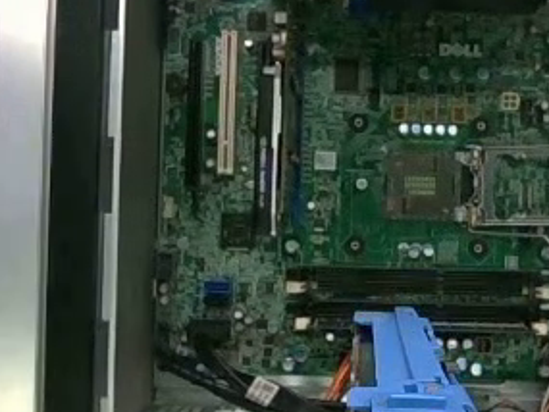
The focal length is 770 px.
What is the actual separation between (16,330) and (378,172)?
25.1 cm

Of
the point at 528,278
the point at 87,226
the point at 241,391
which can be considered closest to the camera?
the point at 87,226

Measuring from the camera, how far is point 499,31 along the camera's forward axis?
45.6 centimetres

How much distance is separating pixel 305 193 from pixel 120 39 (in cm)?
17.6

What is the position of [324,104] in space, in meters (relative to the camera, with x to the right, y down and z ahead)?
(0.031, -0.062, 0.467)

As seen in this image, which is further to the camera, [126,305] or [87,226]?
[126,305]

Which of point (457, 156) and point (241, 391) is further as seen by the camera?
point (457, 156)

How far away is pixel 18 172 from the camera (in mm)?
507

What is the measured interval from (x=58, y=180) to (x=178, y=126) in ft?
0.531

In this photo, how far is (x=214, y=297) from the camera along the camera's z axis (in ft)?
1.525

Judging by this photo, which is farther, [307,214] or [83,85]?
[307,214]

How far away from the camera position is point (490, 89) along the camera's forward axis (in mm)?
455

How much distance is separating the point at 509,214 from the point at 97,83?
0.257 meters

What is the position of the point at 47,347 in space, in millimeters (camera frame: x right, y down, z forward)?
(-91, 57, 321)

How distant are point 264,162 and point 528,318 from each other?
0.604 ft

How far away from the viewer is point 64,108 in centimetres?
32.2

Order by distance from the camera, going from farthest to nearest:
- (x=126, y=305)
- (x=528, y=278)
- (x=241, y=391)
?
(x=528, y=278)
(x=241, y=391)
(x=126, y=305)

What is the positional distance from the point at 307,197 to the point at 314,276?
0.048 meters

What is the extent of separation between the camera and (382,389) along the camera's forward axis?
164 mm

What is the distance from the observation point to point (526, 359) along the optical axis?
452 mm

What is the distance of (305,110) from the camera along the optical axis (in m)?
0.469

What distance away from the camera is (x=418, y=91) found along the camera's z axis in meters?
0.460

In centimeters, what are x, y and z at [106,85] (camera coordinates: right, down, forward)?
(-6.8, -5.0, 32.5)
